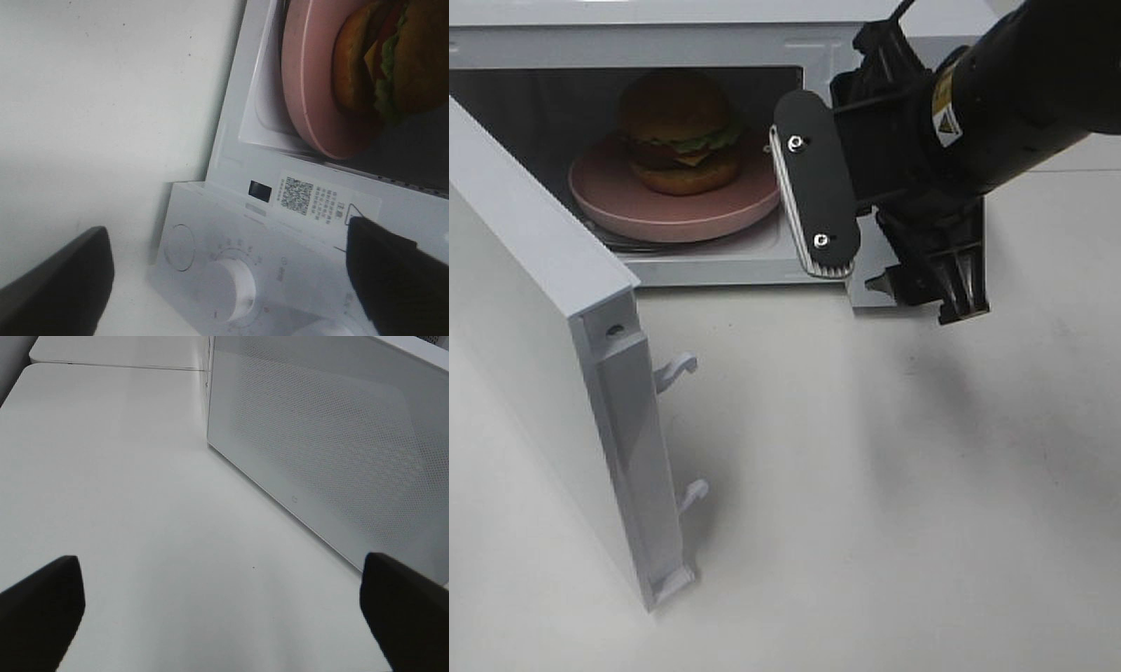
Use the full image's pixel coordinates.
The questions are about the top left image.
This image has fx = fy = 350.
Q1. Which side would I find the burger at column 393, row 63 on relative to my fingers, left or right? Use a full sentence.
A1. From the hand's current position, the burger at column 393, row 63 is to the right.

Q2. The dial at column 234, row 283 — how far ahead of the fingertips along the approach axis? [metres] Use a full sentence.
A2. The approach depth from the fingertips to the dial at column 234, row 283 is about 0.070 m.

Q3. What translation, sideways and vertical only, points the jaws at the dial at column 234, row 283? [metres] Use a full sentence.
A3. To center the dial at column 234, row 283 on the tool axis, the gripper moves 0.007 m to the right and 0.077 m down.

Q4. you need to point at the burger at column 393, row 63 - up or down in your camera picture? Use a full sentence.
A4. To face the burger at column 393, row 63 head-on, the arm should shift in its camera frame up.

